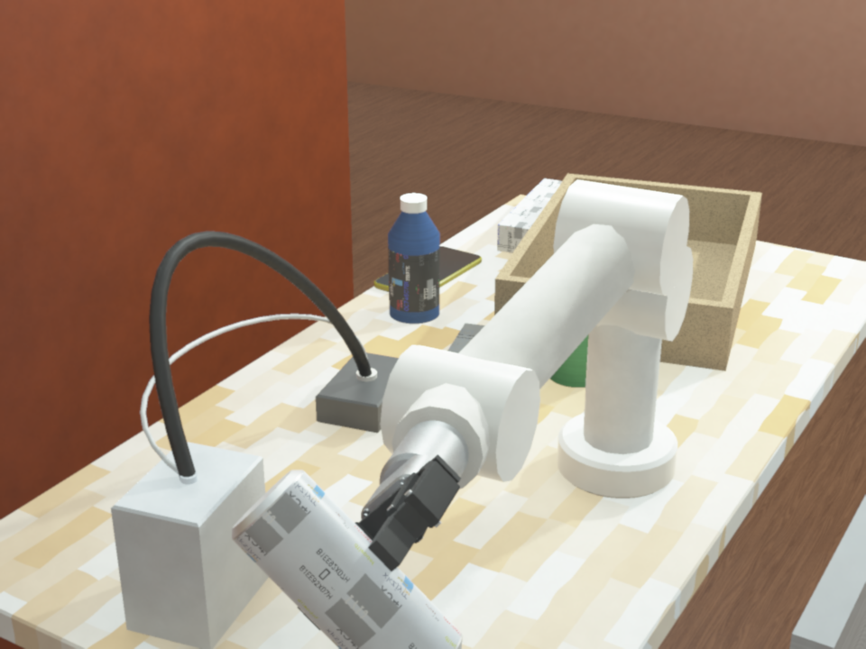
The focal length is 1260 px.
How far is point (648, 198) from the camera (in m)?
1.022
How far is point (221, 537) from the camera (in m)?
0.938
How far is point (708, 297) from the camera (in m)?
1.529
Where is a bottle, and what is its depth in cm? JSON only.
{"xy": [413, 263], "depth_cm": 143.7}
